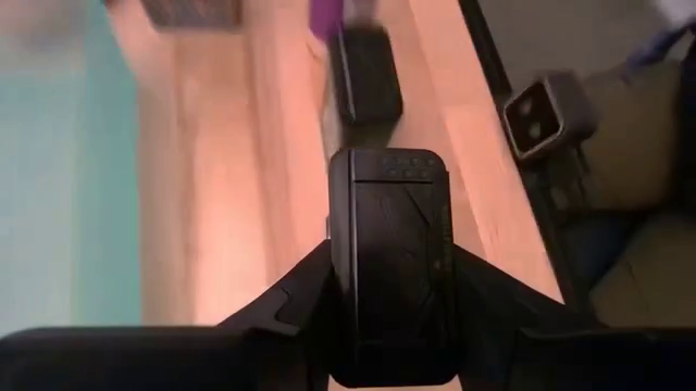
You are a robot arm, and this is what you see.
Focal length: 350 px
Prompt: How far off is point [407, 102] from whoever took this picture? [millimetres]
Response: The camera is 264 mm from point [407, 102].

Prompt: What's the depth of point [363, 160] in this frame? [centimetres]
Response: Approximately 9.0 cm.

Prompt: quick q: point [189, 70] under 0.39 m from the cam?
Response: yes

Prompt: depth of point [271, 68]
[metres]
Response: I'd estimate 0.261 m.

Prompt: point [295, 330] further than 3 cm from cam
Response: yes

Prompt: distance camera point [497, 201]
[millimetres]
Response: The camera is 245 mm from point [497, 201].

